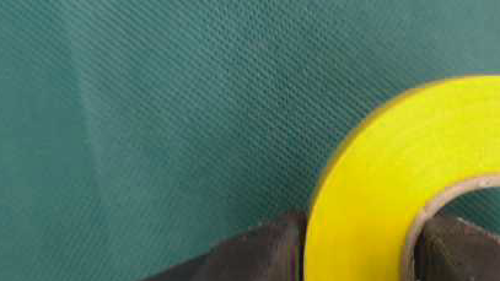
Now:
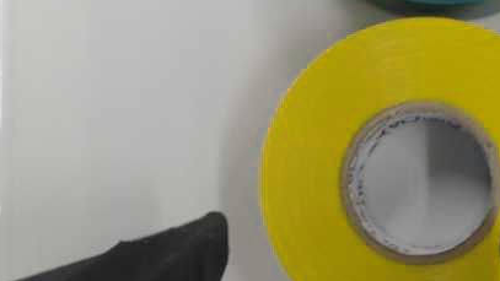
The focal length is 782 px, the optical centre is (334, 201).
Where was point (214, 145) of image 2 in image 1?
out of view
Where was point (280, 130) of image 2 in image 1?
out of view
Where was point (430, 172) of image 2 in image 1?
out of view
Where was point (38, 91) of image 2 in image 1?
out of view
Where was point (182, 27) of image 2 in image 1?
out of view
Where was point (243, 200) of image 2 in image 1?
out of view
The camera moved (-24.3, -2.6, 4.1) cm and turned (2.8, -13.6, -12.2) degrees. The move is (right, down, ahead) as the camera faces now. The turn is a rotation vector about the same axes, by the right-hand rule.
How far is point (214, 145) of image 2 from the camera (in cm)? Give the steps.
In image 1: out of view, so can't triangulate
Depth by eye ≈ 19.8 cm
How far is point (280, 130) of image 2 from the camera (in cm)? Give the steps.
In image 1: out of view, so can't triangulate
Depth by eye ≈ 17.7 cm
